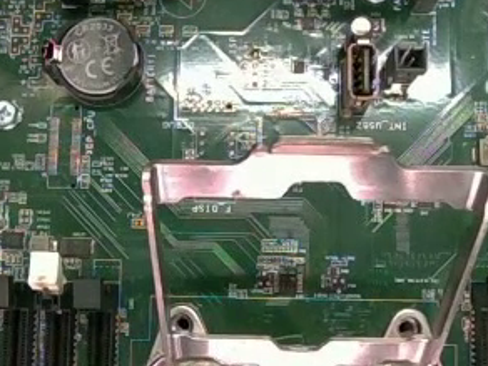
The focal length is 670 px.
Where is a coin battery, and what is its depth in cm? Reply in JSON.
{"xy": [94, 59], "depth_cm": 16.5}
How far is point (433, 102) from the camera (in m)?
0.169
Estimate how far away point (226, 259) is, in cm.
16.5
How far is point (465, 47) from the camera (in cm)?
17.1
